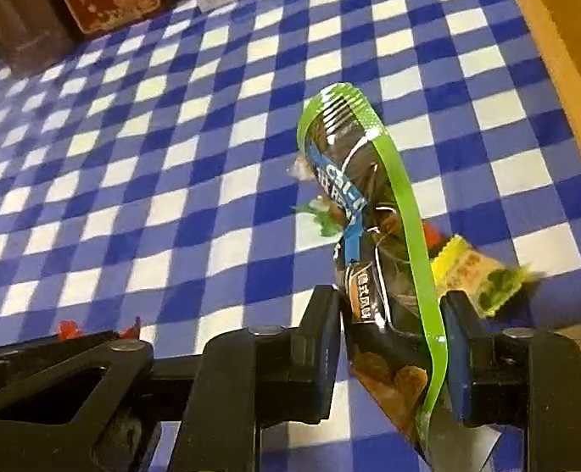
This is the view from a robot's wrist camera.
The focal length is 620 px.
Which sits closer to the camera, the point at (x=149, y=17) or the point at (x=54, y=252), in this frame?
the point at (x=54, y=252)
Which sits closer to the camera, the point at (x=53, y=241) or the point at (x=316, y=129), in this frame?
the point at (x=316, y=129)
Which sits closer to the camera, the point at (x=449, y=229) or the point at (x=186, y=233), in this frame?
the point at (x=449, y=229)
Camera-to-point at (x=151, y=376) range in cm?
9.3 cm
